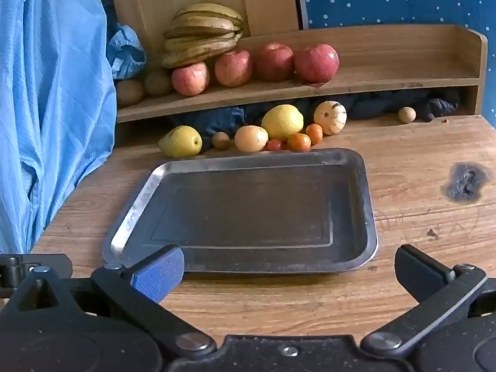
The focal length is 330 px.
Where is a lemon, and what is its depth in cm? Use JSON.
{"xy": [182, 142], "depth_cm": 46.2}
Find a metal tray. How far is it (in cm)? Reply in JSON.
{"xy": [269, 211], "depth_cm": 36.3}
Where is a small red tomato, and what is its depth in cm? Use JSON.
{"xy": [274, 145], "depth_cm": 45.6}
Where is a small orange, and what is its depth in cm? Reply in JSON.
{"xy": [315, 133], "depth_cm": 46.2}
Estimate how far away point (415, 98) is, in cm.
49.4
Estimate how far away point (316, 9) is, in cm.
52.3
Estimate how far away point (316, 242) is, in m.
0.315
